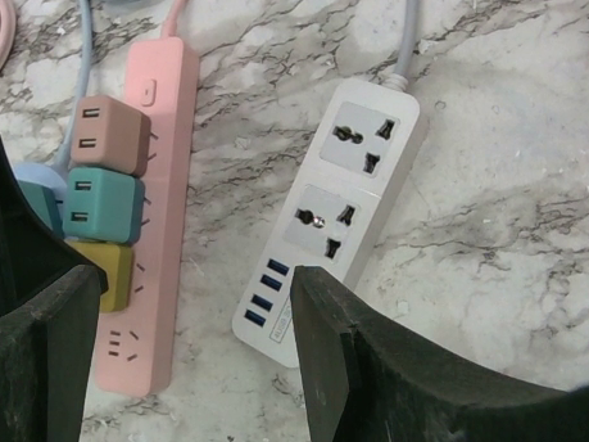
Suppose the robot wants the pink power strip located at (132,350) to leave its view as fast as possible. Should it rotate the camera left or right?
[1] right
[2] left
[1]
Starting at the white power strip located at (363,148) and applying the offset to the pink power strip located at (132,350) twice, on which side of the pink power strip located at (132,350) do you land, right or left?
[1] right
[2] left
[2]
